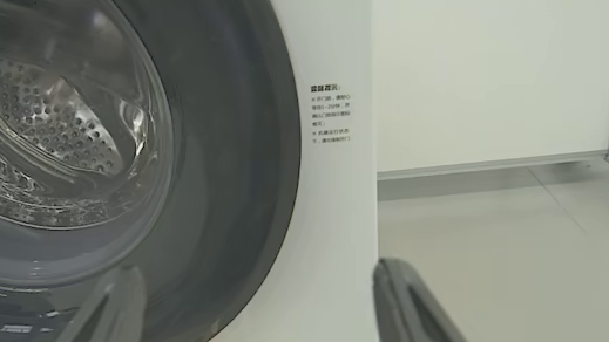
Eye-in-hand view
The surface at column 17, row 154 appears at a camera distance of 49.1 cm.
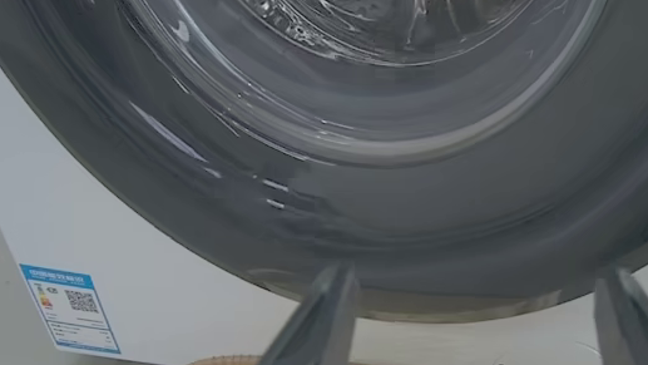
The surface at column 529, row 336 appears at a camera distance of 49.7 cm.
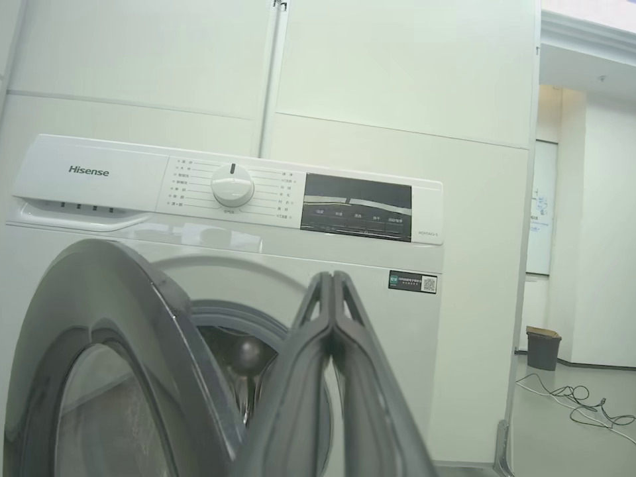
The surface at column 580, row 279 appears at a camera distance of 290.1 cm.
